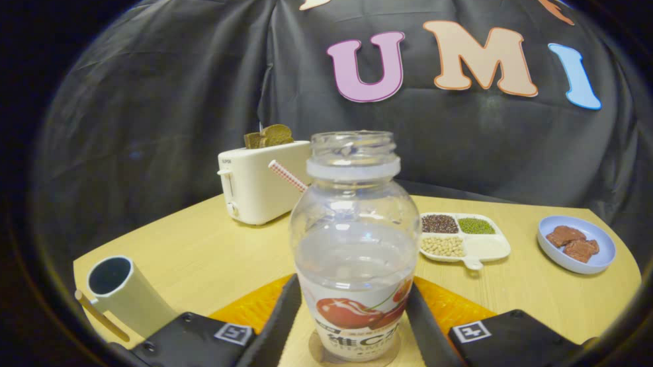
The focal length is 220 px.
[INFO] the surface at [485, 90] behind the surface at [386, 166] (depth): 36.6 cm
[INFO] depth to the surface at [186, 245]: 38.6 cm
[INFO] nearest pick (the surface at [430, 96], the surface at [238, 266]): the surface at [238, 266]
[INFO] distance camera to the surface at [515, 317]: 4.7 cm
